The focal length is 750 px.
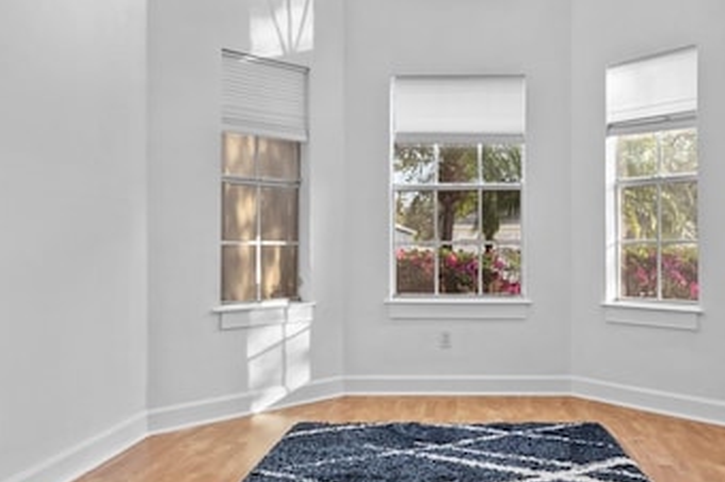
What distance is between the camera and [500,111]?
510 centimetres

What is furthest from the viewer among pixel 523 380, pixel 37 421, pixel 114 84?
pixel 523 380

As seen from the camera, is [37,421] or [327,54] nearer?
[37,421]

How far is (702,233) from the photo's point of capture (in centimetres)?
421

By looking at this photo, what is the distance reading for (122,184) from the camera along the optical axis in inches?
158

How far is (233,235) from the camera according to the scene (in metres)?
4.70

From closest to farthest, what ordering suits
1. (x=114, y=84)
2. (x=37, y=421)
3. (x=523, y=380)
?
(x=37, y=421), (x=114, y=84), (x=523, y=380)

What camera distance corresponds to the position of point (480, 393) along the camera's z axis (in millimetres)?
5064

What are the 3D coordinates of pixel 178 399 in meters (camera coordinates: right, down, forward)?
(-1.03, 0.90, 4.39)

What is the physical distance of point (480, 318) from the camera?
508 centimetres

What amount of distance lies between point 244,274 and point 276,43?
1.46m

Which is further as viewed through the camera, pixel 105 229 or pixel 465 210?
pixel 465 210

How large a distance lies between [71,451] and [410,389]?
229 cm

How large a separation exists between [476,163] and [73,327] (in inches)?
110

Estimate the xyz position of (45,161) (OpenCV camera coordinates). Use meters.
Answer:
(-1.34, -0.34, 3.38)

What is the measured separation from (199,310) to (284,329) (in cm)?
62

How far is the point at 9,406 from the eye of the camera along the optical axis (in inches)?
122

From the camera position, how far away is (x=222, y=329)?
454 cm

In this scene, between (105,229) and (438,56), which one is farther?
(438,56)

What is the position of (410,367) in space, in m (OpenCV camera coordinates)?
(0.34, 0.88, 5.16)

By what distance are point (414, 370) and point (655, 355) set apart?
1.62 meters

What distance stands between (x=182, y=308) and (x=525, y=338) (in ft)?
7.37

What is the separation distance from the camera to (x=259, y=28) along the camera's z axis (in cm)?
469
